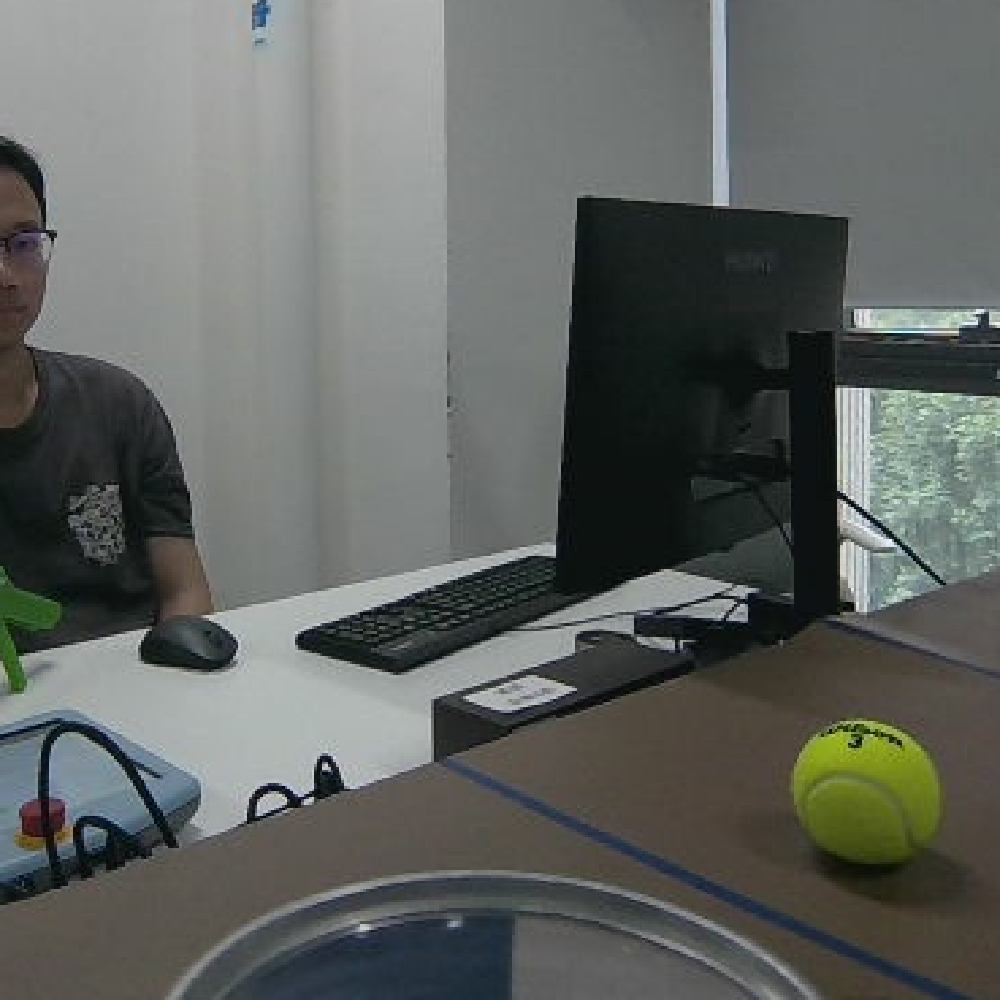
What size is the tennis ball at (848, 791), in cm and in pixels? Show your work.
True size ≈ 6.8 cm
Endpoints: (792, 791), (939, 791)
Apparent size = 939 − 792 = 147 px
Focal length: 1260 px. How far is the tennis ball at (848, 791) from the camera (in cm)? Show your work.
Depth = focal length × true size / apparent size = 1260 × 6.8 / 147 = 58.3 cm
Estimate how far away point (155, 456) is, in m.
1.642
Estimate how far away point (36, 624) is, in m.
1.234
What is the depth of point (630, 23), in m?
2.723
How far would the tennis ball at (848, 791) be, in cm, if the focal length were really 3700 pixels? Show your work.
Depth = focal length × true size / apparent size = 3700 × 6.8 / 147 = 171.2 cm
